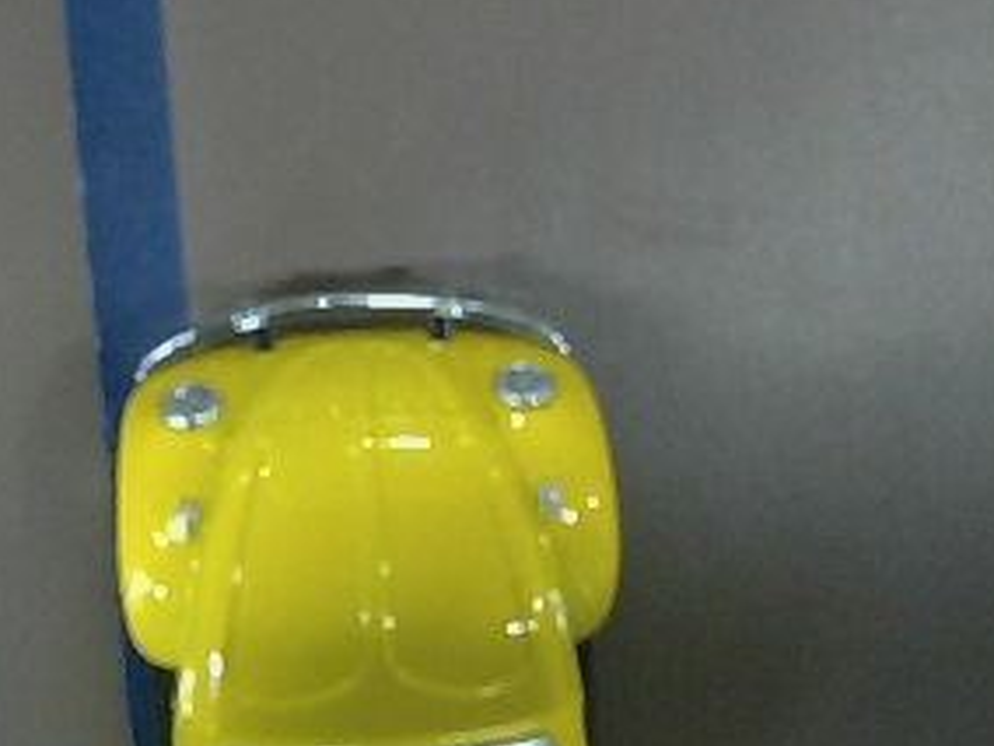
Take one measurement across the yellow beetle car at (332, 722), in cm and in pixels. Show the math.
Physical size ~ 3.6 cm
Endpoints: (174, 724), (584, 719)
Size in pixels = sqrt((584 - 174)**2 + (724 - 719)**2) = 410 px
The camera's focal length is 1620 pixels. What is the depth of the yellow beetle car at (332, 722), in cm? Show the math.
Distance = focal length * physical size / size in pixels = 1620 * 3.6 / 410 = 14.2 cm
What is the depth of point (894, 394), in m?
0.173
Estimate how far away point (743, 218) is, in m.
0.170
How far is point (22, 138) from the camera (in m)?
0.167
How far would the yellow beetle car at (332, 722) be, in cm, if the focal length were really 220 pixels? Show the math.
Distance = focal length * physical size / size in pixels = 220 * 3.6 / 410 = 1.9 cm
